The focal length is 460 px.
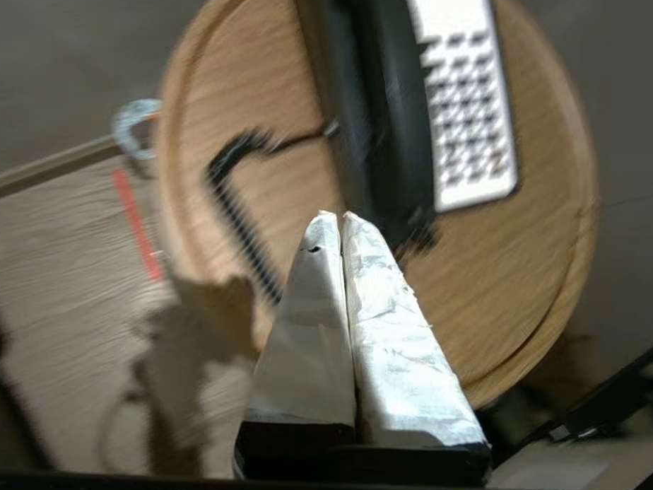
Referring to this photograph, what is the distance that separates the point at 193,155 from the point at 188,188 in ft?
0.088

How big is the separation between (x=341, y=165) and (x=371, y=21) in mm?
99

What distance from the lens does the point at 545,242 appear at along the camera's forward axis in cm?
43.7

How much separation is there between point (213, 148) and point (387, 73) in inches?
5.36

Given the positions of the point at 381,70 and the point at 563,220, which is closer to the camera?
the point at 381,70

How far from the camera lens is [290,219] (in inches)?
14.04

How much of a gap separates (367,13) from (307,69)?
74mm

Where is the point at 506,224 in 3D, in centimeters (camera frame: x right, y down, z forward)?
(16.4, -1.9, 42.9)

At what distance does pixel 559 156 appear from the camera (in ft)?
1.471

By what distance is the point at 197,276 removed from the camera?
1.059 feet

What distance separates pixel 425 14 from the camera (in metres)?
0.345

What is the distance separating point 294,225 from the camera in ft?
1.170

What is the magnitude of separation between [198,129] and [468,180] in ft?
0.689

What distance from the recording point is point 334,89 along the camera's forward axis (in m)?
0.329

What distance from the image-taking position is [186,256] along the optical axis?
320 mm

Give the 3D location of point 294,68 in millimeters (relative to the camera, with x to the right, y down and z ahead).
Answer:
(-26, -142, 369)

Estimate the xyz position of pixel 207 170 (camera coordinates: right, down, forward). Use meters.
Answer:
(-0.088, -0.055, 0.334)

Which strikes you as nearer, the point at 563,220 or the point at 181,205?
the point at 181,205

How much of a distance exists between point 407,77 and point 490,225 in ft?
0.558

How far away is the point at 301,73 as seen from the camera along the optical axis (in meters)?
0.370
